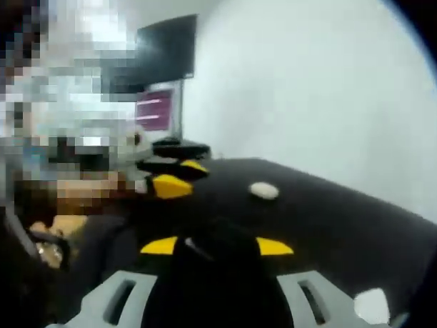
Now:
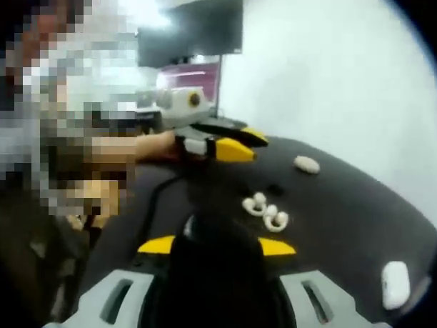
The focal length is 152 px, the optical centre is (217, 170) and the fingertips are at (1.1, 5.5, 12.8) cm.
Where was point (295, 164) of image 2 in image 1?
[250, 191]
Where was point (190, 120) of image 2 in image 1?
[133, 159]
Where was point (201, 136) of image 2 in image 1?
[141, 175]
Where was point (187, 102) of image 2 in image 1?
[129, 143]
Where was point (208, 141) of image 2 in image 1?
[148, 180]
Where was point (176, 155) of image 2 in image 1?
[125, 196]
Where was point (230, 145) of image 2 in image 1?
[166, 182]
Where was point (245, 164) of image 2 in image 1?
[189, 198]
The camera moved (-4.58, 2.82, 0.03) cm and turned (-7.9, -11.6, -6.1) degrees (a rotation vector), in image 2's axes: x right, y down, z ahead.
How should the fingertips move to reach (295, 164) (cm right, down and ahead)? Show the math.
Match in image 1: (250, 191)
Lens distortion: too large to triangulate
Estimated depth: about 31.1 cm
Right of the camera: about 17.6 cm
Down from the camera: about -1.4 cm
From the fingertips = (right, down, depth) - fingertips = (17.6, -1.4, 31.1) - (1.1, 5.5, 12.8) = (16.5, -6.9, 18.3) cm
Would the fingertips close on that exact spot? no
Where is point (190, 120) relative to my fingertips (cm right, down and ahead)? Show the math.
Match in image 1: (133, 159)
Lens distortion: too large to triangulate
Estimated depth: about 24.3 cm
Right of the camera: about -4.6 cm
Down from the camera: about -8.4 cm
From the fingertips = (right, down, depth) - fingertips = (-4.6, -8.4, 24.3) - (1.1, 5.5, 12.8) = (-5.7, -13.9, 11.5) cm
Would the fingertips close on that exact spot? no
